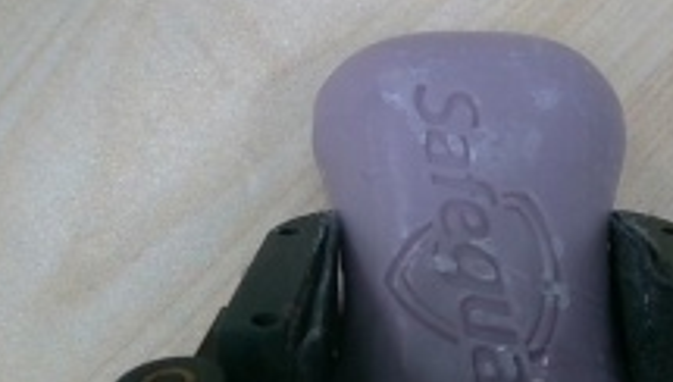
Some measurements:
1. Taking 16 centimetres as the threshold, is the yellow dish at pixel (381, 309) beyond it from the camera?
Not in this picture.
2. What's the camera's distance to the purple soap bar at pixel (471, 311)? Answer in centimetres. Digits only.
8.2
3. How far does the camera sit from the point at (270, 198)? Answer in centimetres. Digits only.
13.2
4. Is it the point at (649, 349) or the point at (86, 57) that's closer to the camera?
point at (649, 349)
